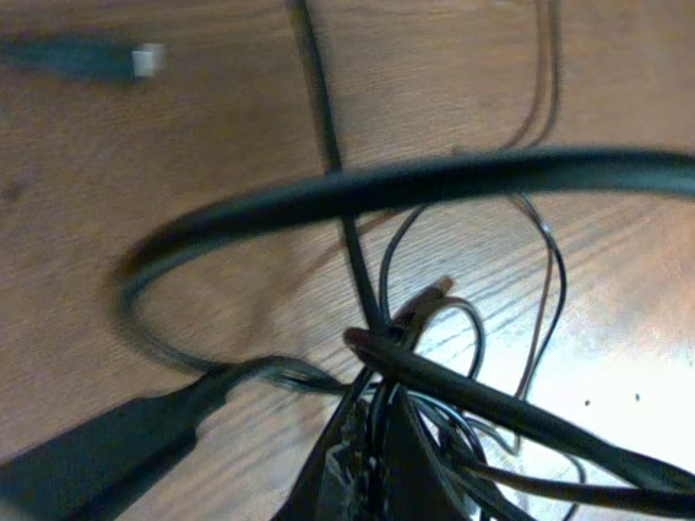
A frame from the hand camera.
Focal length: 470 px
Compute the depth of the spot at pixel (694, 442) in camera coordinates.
That's 370 millimetres.
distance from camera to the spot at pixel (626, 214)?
It's about 319 millimetres away.
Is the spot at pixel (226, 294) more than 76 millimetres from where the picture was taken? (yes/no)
yes
